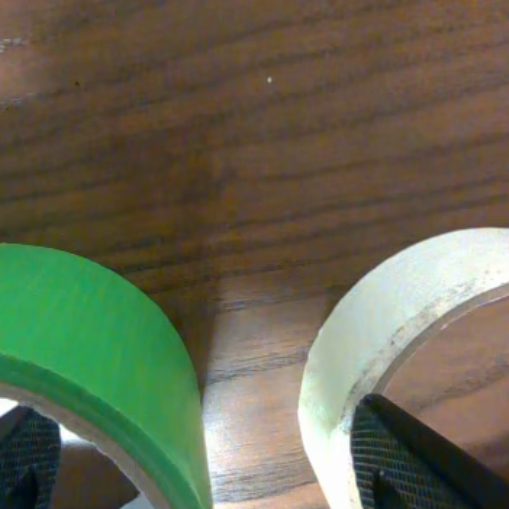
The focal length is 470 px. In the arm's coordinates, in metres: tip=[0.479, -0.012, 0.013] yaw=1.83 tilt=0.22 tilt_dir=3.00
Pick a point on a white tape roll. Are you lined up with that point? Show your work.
White tape roll: pixel (463, 269)
Going straight down, the gripper lands at: (202, 431)
Error right in the picture ≈ 0.055 m
Error up in the picture ≈ 0.032 m
Picture right, in the arm's axes = (cos(yaw), sin(yaw)) = (cos(1.83), sin(1.83)) = (-0.256, 0.967)
Picture up, in the arm's axes = (-sin(yaw), cos(yaw)) = (-0.967, -0.256)
Move = error right × picture right + error up × picture up = 0.055 × (-0.256, 0.967) + 0.032 × (-0.967, -0.256) = (-0.045, 0.045) m
Goal = tip + move = (0.479, -0.012) + (-0.045, 0.045) = (0.434, 0.033) m
Distance to move = √((-0.045)² + 0.045²) = 0.064 m
Lined up (within 0.02 m)? 0.064 ≥ 0.02, so no
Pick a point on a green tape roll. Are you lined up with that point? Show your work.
Green tape roll: pixel (12, 321)
Going straight down, the gripper lands at: (202, 431)
Error right in the picture ≈ -0.030 m
Error up in the picture ≈ 0.031 m
Picture right, in the arm's axes = (cos(yaw), sin(yaw)) = (cos(1.83), sin(1.83)) = (-0.256, 0.967)
Picture up, in the arm's axes = (-sin(yaw), cos(yaw)) = (-0.967, -0.256)
Move = error right × picture right + error up × picture up = -0.030 × (-0.256, 0.967) + 0.031 × (-0.967, -0.256) = (-0.022, -0.037) m
Goal = tip + move = (0.479, -0.012) + (-0.022, -0.037) = (0.457, -0.049) m
Distance to move = √((-0.022)² + (-0.037)²) = 0.043 m
Lined up (within 0.02 m)? 0.043 ≥ 0.02, so no
